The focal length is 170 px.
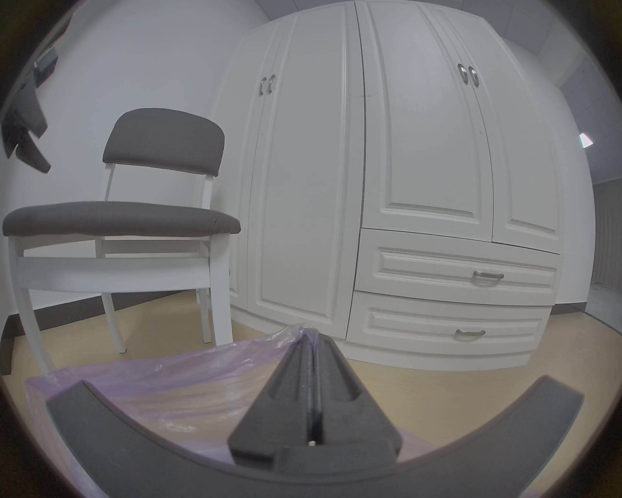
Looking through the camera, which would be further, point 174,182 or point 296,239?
point 174,182

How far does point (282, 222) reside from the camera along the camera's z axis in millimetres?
551

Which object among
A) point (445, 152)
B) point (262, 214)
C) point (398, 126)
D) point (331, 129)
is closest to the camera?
point (445, 152)

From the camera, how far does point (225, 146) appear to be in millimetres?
624

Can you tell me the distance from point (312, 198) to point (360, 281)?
0.942ft

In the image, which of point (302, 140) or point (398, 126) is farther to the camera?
point (302, 140)

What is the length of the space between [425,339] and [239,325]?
71.4cm

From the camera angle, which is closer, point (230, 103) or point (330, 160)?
point (330, 160)

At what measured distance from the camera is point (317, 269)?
522 millimetres

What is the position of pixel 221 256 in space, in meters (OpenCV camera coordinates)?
(-0.113, 0.009, 0.197)

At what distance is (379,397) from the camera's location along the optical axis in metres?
0.348

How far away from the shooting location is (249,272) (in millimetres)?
619

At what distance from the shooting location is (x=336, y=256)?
0.498 meters

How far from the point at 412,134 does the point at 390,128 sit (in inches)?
2.59

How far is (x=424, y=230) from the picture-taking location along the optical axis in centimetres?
40.4

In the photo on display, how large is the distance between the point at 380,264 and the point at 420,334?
0.258 metres

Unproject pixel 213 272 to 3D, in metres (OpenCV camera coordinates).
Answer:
(-0.123, 0.029, 0.193)

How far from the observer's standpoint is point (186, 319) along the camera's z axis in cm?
62.3

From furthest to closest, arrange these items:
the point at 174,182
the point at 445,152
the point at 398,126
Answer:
the point at 174,182, the point at 398,126, the point at 445,152

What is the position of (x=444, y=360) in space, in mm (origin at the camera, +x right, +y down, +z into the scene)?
(441, 365, 397)

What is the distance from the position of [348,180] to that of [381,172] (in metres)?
0.097

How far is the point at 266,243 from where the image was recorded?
581mm

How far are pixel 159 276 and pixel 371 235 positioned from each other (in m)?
0.464
